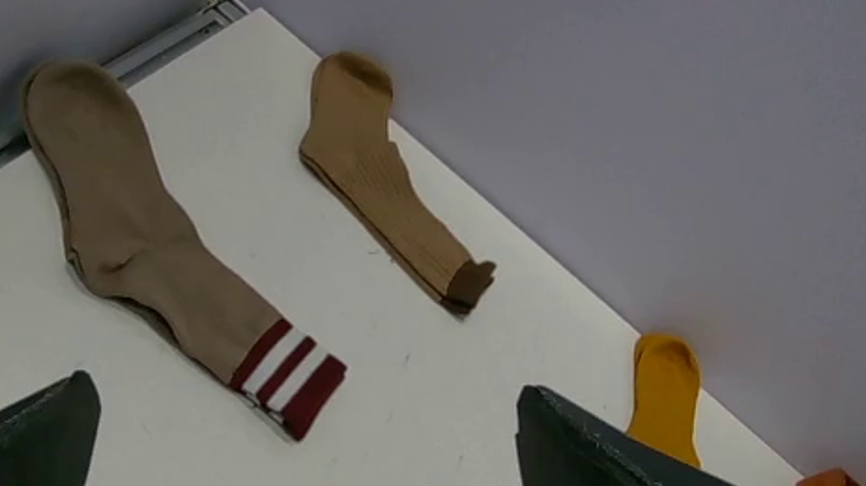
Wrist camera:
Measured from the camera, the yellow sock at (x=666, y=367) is 75cm away.
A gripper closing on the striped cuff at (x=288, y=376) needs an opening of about 6cm.
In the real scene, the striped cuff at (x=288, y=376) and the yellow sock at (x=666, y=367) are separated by 46cm, point to point.
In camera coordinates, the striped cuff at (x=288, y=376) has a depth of 49cm.
